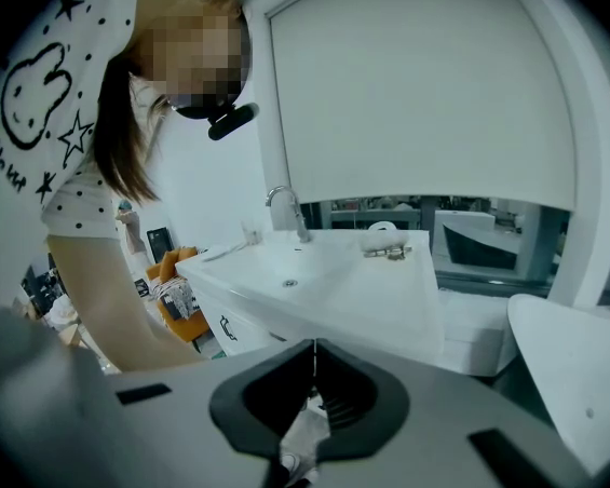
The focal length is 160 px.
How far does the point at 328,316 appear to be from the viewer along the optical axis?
240 mm

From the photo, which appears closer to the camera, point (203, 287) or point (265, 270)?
point (203, 287)

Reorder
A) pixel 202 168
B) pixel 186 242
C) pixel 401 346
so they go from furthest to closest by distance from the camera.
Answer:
1. pixel 186 242
2. pixel 202 168
3. pixel 401 346

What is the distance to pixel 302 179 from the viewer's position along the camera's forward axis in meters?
0.94

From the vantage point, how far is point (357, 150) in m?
0.71

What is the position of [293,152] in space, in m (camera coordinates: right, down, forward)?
(-0.075, -0.545, 0.913)

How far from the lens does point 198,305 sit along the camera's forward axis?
1.01 metres

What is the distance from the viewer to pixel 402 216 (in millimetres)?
1154

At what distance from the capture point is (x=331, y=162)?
799 mm

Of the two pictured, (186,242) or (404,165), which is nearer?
(404,165)

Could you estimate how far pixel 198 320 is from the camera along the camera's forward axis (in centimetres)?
99.8

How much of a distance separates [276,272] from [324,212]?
0.91m

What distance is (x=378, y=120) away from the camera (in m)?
0.60

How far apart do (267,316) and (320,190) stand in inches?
29.52

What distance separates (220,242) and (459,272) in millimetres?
1866

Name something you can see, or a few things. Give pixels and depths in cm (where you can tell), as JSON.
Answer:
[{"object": "tap", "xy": [302, 233], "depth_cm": 69.8}, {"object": "white sink", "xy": [325, 285]}]

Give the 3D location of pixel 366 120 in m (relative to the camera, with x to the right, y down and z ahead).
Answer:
(0.274, -0.581, 0.634)

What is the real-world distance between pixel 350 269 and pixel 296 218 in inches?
12.83
